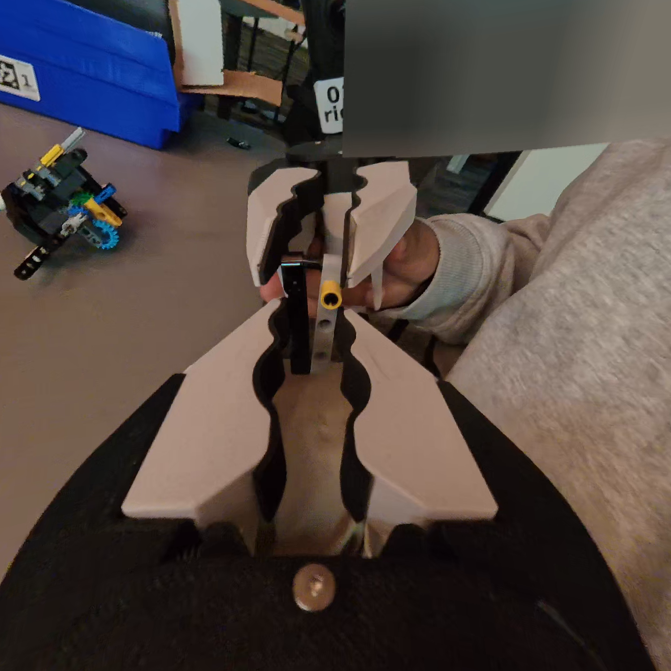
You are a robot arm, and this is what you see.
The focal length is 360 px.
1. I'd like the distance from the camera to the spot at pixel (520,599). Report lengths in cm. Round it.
That's 5 cm.
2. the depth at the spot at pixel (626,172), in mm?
Close to 229 mm.
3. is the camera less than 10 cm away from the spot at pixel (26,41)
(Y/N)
N.
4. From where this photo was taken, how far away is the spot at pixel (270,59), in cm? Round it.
401 cm, roughly.
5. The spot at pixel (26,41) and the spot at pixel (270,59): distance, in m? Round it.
roughly 4.64 m
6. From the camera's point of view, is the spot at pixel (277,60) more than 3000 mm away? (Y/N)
Y.
